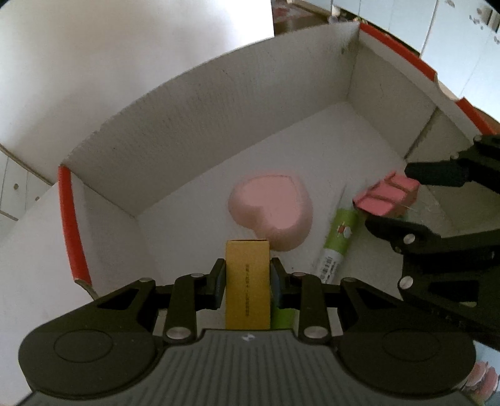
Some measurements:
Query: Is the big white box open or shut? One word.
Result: Open
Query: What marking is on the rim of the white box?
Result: It has red edging along parts of its rim.
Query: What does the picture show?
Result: A black gripper holds a small yellow box over a white box with red edging that contains a pink heart-shaped object and a green and white tube.
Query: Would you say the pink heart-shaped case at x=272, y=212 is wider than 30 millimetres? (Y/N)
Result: Y.
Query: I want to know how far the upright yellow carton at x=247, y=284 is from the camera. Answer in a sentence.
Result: I'd say 143 millimetres.
